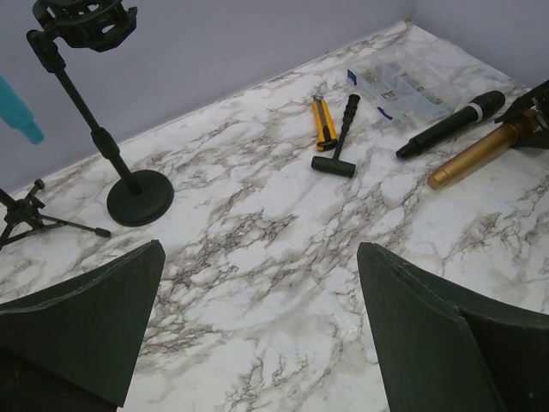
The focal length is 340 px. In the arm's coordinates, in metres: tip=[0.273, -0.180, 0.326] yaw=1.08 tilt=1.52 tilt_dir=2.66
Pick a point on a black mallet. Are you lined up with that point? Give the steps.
Black mallet: pixel (334, 166)
Going straight down, the gripper lands at: (289, 382)
Error right in the picture: about 0.082 m
Error up in the picture: about 0.315 m
Picture right, in the arm's axes = (cos(yaw), sin(yaw)) = (cos(1.08), sin(1.08)) = (0.471, 0.882)
Picture up, in the arm's axes = (-sin(yaw), cos(yaw)) = (-0.882, 0.471)
Move = error right * picture right + error up * picture up = 0.082 * (0.471, 0.882) + 0.315 * (-0.882, 0.471) = (-0.239, 0.221) m
Target = tip + move = (0.273, -0.180) + (-0.239, 0.221) = (0.034, 0.041) m
Distance to move = sqrt((-0.239)^2 + 0.221^2) = 0.326 m
Lined up (within 0.02 m)? 0.326 >= 0.02, so no
